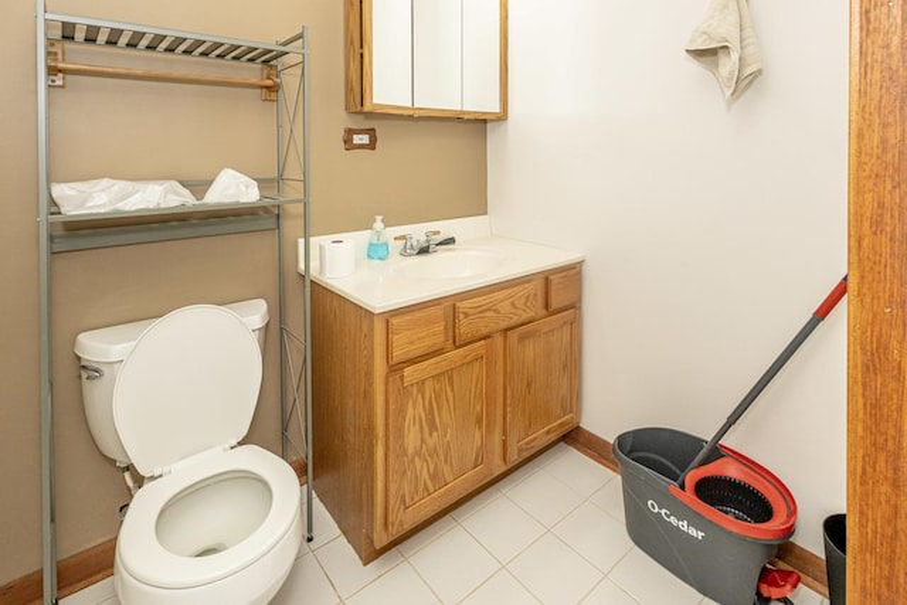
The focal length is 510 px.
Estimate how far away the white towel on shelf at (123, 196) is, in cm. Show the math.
Edges: (52, 199), (189, 190)
Real size ≈ 34.6 cm
Apparent size = sqrt((189 - 52)^2 + (199 - 190)^2) = 137 px
Depth = focal length * real size / apparent size = 510 * 34.6 / 137 = 128.8 cm
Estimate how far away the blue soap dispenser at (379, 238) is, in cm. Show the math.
Edges: (377, 215), (377, 261)
Real size ≈ 18.0 cm
Apparent size = 261 - 215 = 46 px
Depth = focal length * real size / apparent size = 510 * 18.0 / 46 = 199.6 cm
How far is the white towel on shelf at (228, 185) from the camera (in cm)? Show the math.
Edges: (203, 196), (260, 195)
Real size ≈ 16.2 cm
Apparent size = sqrt((260 - 203)^2 + (196 - 195)^2) = 57 px
Depth = focal length * real size / apparent size = 510 * 16.2 / 57 = 144.9 cm
